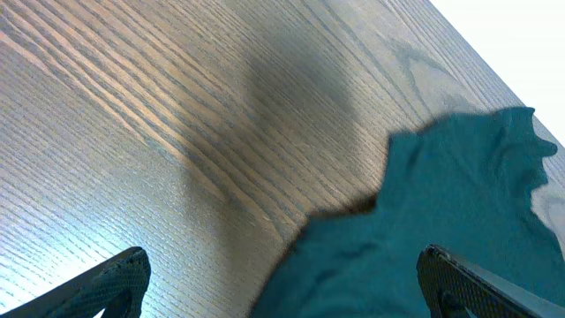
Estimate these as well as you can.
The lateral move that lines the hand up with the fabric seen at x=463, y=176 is 0.213 metres right.
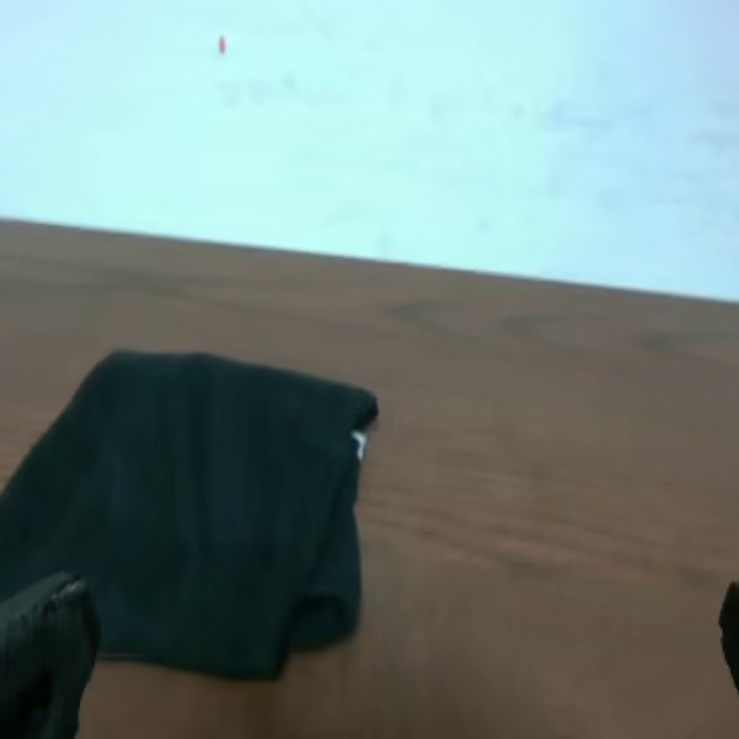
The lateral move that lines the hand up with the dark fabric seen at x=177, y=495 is 0.104 metres left.
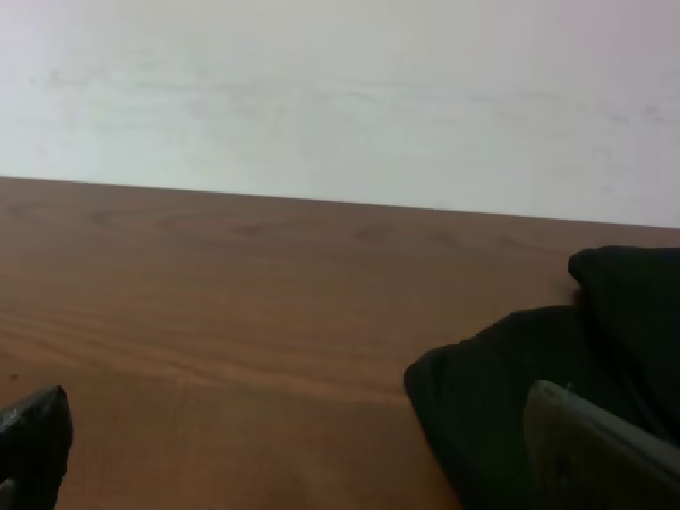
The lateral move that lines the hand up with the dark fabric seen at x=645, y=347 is 0.252 metres right.
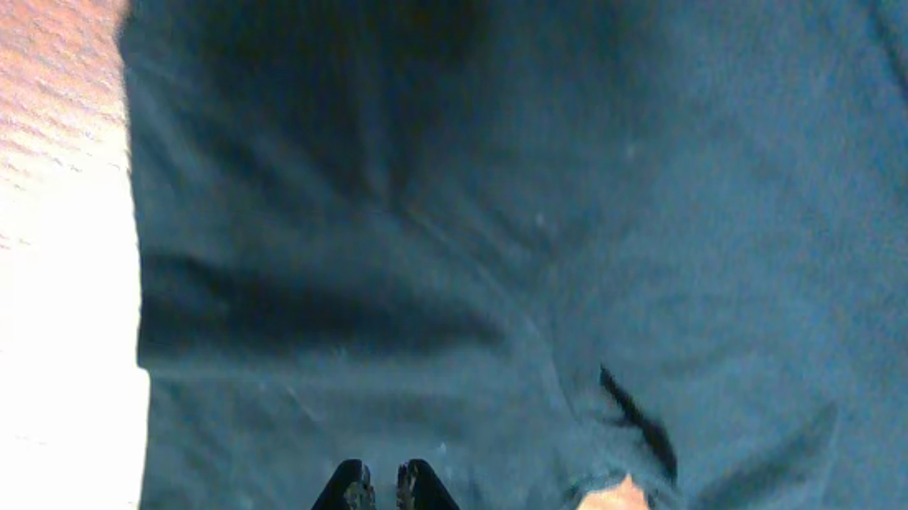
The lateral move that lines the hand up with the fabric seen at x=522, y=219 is 0.036 metres right.
